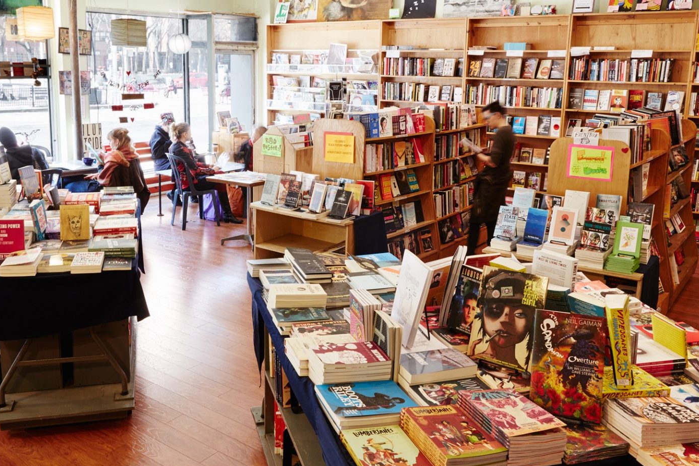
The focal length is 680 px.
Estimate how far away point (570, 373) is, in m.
2.242
